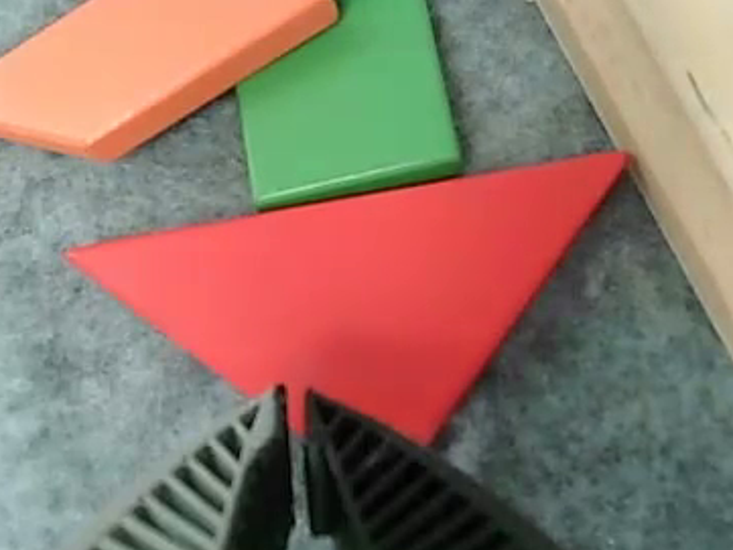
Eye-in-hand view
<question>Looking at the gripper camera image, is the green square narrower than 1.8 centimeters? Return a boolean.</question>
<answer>false</answer>
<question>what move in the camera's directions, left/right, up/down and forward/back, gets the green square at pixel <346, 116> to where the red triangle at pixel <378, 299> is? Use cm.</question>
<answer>right by 0.6 centimeters, down by 3.2 centimeters, back by 1.0 centimeters</answer>
